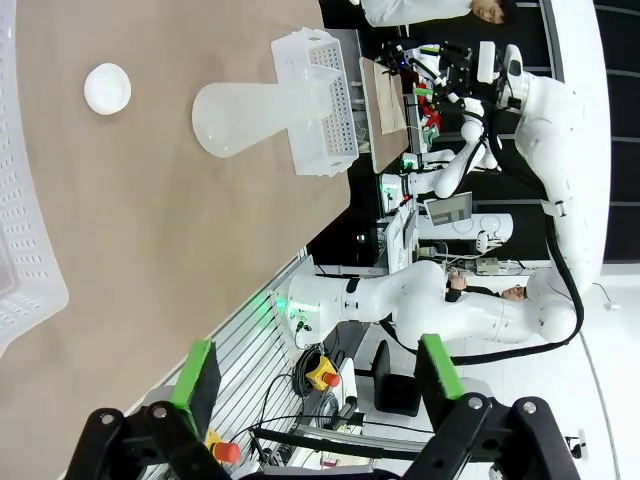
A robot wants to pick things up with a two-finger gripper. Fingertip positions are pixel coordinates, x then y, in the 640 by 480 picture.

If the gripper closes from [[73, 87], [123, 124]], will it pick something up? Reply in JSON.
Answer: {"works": false, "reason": "slips"}

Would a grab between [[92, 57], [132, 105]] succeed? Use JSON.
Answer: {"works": true}

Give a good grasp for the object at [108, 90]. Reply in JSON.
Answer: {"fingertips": [[92, 58], [120, 121]]}

